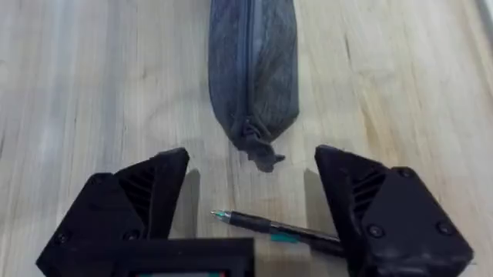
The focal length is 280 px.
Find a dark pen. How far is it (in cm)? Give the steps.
Location: (279, 229)
Edges: (276, 241), (281, 223)
Apparent size = √((281 - 276)² + (241 - 223)²) = 19 px
Physical size ≈ 1.6 cm
Distance from the camera = focal length · physical size / apparent size = 280 · 1.6 / 19 = 23.6 cm
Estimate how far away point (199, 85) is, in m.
0.278
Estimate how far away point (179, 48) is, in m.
0.289
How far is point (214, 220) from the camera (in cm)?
24.3
